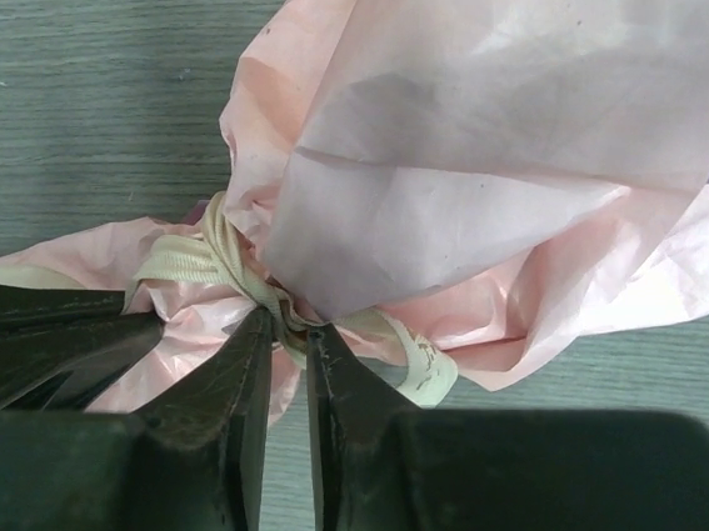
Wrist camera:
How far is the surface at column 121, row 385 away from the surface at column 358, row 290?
Approximately 3.4 inches.

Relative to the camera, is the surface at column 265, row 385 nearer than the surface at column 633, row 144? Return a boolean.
false

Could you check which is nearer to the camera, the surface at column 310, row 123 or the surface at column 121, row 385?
The surface at column 310, row 123 is in front.

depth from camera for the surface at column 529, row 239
Somewhere near 4.7 inches.

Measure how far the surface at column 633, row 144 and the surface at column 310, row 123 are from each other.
Straight line: 2.3 inches.

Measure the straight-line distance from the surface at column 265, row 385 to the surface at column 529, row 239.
roughly 2.7 inches

